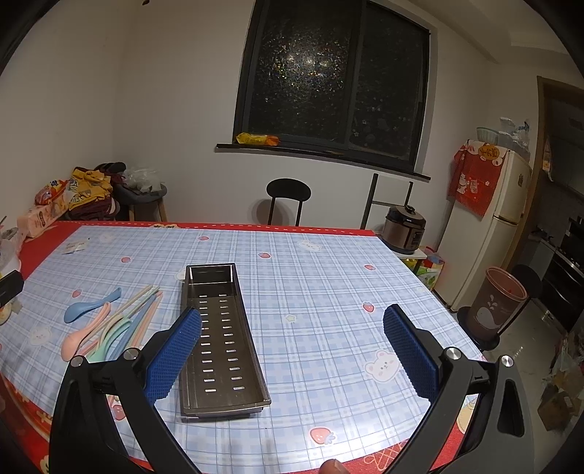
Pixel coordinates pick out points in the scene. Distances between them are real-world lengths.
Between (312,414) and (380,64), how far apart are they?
74.37 inches

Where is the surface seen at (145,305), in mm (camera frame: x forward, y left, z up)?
(336, 264, -114)

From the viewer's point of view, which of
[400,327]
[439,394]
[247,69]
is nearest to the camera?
[439,394]

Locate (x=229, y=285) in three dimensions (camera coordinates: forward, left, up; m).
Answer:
(0.430, 0.120, -0.085)

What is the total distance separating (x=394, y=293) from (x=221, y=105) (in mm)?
1275

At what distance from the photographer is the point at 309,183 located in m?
1.401

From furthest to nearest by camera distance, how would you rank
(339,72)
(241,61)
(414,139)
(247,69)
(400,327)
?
1. (414,139)
2. (339,72)
3. (247,69)
4. (241,61)
5. (400,327)

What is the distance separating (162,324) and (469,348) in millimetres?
574

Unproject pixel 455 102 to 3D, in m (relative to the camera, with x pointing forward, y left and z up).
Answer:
(1.185, -1.344, 1.143)

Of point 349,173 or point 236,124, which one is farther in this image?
point 349,173

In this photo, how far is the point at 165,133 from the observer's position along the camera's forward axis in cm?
108.8

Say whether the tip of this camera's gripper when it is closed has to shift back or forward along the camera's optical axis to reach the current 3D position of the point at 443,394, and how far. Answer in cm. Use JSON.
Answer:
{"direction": "back", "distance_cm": 8.8}

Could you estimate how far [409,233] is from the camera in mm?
1245

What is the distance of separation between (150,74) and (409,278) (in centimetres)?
165.6

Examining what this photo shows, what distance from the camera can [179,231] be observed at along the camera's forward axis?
60.0 cm

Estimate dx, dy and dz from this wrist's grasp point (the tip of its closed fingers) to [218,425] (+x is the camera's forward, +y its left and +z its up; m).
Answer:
(0.060, 0.086, -0.179)

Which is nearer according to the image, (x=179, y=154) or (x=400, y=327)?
(x=400, y=327)

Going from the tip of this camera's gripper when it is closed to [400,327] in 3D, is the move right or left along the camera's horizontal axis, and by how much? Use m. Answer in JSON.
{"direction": "right", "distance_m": 0.046}

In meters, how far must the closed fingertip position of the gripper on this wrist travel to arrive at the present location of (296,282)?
0.342

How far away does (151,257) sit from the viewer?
0.466 meters

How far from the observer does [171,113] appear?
3.416 ft

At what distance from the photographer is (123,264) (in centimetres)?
42.2

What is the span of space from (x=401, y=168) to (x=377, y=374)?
1.627 m

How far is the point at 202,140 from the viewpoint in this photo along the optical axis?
116.0 cm

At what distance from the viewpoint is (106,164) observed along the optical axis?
900 millimetres

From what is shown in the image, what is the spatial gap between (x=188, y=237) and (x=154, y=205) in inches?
32.47

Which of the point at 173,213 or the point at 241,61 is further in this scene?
the point at 173,213
